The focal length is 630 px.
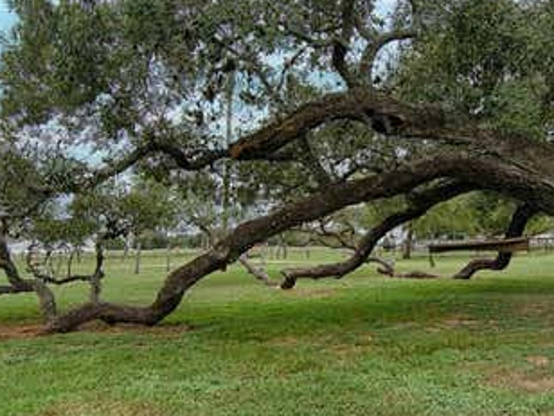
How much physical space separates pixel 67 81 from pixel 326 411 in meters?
6.14

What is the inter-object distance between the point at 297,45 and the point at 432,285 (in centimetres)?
1050

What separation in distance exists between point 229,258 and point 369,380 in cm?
435

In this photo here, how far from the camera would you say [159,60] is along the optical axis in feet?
30.2

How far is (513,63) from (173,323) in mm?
7043

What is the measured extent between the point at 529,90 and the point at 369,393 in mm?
4947

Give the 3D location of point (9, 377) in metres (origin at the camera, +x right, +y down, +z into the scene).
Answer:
(-2.80, 1.78, 7.18)

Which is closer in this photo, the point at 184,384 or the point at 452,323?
the point at 184,384

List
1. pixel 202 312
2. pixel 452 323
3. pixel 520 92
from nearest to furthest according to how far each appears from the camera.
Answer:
pixel 520 92 → pixel 452 323 → pixel 202 312

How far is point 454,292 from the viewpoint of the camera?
50.4 ft

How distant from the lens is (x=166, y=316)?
11.1m

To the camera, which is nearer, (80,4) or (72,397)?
(72,397)

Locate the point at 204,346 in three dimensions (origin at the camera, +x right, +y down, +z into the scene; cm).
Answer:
(-92, 179, 851)

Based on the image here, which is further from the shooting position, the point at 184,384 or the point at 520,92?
the point at 520,92

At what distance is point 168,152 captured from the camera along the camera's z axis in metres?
10.5

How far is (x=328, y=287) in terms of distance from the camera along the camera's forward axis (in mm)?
19279

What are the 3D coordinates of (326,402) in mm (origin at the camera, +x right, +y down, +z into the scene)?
(421, 1605, 5326)

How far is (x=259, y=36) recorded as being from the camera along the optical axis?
8292mm

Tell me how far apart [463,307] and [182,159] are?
5.93 metres

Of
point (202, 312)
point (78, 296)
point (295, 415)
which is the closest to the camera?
point (295, 415)

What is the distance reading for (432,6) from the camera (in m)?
8.59

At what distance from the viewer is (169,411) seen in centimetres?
533

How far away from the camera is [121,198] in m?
13.0
